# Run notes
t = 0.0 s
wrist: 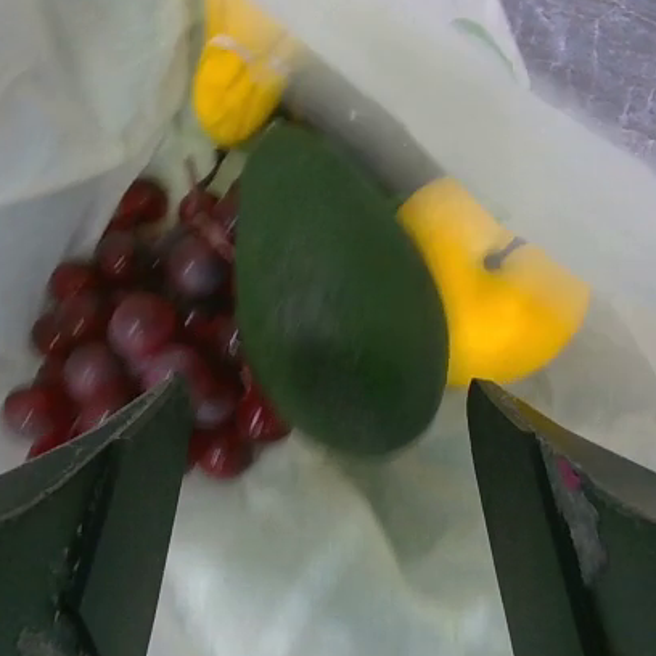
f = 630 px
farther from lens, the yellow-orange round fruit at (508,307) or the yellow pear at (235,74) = the yellow pear
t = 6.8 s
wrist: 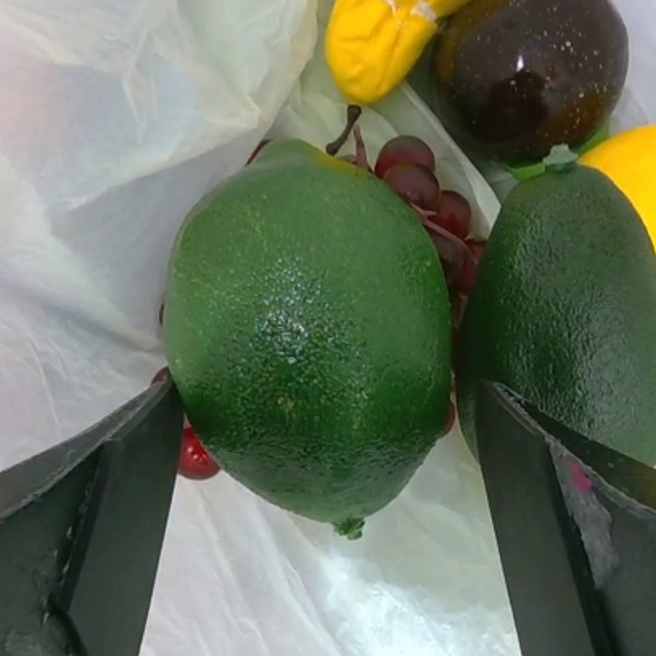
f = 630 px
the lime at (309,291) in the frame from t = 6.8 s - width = 7.4 cm
